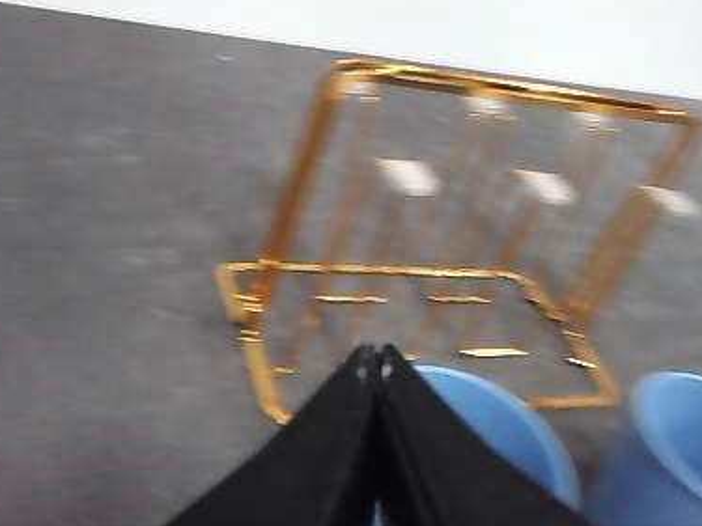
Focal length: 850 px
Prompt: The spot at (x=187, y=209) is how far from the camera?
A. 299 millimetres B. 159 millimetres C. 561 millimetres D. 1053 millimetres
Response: C

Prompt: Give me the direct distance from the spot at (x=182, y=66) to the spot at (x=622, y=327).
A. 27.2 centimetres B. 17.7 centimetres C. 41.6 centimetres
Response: C

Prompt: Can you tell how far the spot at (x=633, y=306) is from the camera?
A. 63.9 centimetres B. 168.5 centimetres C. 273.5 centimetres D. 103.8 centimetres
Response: A

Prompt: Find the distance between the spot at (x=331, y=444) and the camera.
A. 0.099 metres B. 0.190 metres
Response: A

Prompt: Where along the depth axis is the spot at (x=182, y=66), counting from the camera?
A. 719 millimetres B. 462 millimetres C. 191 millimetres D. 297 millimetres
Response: A

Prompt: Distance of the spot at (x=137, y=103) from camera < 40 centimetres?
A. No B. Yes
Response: A

